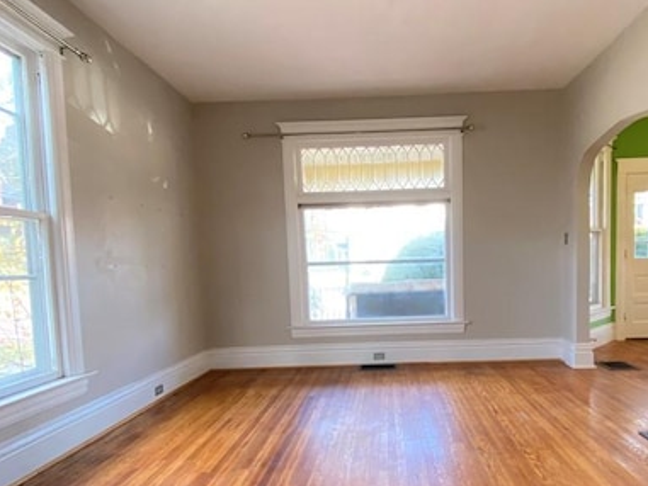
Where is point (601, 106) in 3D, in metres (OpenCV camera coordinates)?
(2.25, -1.09, 3.46)

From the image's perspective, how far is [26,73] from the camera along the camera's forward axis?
2.77 metres

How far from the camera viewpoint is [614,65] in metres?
3.25

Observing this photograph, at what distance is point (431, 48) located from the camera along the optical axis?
3500 mm

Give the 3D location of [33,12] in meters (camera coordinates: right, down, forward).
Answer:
(-1.48, -1.17, 2.69)

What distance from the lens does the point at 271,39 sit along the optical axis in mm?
3457

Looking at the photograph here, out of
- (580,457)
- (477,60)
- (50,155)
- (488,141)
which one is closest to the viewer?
(580,457)

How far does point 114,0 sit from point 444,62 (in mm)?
2340

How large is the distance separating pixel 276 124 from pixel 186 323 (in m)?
2.16

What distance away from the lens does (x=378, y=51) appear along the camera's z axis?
3.58 metres

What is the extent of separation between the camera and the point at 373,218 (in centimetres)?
462

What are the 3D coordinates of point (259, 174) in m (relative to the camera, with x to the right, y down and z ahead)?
(-0.61, -0.67, 4.76)

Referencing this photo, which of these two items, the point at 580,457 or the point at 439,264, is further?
the point at 439,264

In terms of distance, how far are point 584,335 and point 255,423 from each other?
3.13 metres

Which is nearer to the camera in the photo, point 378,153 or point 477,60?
point 477,60

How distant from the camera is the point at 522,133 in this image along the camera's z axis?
14.4ft

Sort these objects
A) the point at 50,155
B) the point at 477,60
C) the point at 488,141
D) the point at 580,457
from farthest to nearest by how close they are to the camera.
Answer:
the point at 488,141
the point at 477,60
the point at 50,155
the point at 580,457

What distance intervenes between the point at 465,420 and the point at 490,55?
2835mm

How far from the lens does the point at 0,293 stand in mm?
2447

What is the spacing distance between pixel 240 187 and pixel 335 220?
3.36 feet

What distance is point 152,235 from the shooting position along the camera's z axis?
3.85m

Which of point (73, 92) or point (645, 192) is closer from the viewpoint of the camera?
point (73, 92)

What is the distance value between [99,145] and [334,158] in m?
2.15
